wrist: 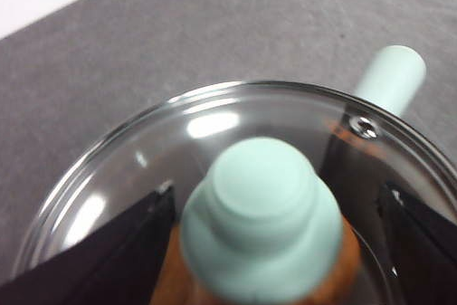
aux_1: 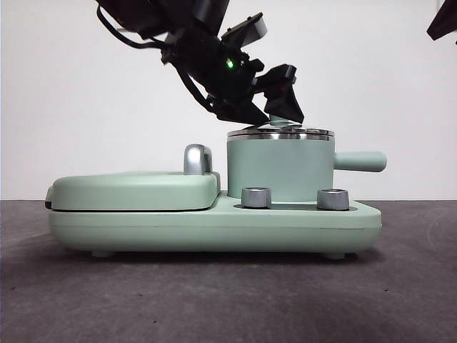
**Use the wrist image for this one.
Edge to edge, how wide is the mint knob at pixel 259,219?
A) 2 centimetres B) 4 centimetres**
B) 4 centimetres

